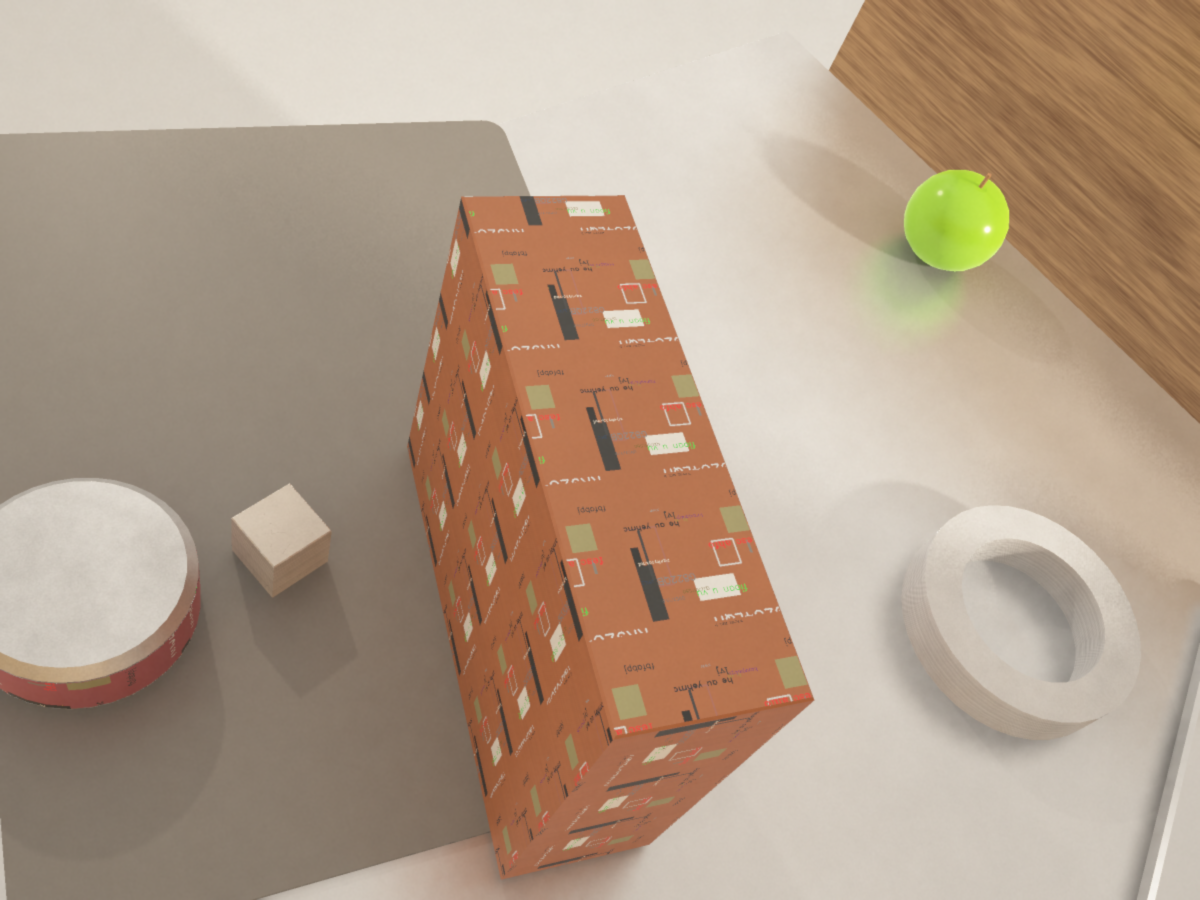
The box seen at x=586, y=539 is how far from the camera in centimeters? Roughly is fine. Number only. 33
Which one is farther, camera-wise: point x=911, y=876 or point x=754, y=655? point x=911, y=876
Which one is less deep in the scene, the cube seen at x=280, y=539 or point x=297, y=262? cube seen at x=280, y=539
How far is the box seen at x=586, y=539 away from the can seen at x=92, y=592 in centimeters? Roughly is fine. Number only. 20
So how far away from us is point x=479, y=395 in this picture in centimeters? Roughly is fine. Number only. 39
